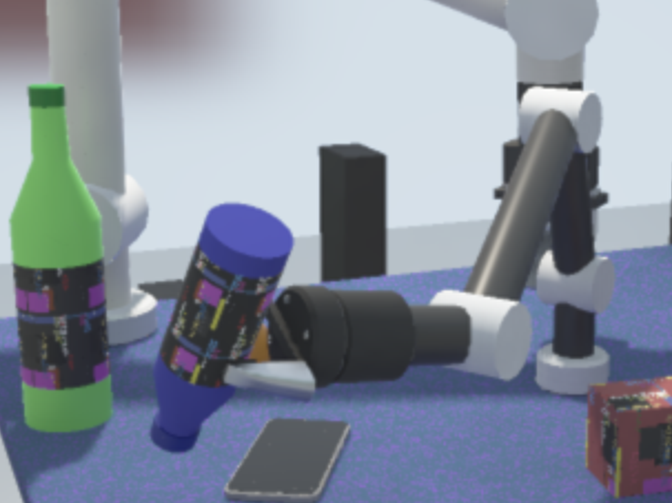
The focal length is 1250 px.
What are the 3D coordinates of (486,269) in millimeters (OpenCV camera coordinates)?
(110, 13, 905)

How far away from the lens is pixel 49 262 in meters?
1.102

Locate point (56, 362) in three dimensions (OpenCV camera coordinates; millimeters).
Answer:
(-241, 97, 1124)

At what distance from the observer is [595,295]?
117.1 cm

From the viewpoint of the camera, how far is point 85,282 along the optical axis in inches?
44.01

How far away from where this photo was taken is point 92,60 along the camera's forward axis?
1313 millimetres

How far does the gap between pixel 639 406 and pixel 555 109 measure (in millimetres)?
284

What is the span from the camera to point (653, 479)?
979 millimetres

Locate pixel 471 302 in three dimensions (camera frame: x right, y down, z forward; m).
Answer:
(0.094, 0.035, 0.863)

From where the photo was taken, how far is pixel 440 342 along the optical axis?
83.5 cm

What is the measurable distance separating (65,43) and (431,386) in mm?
507

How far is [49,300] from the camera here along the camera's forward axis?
1.110m

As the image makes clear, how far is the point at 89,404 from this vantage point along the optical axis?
1143mm

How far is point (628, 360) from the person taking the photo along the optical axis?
1.296 m
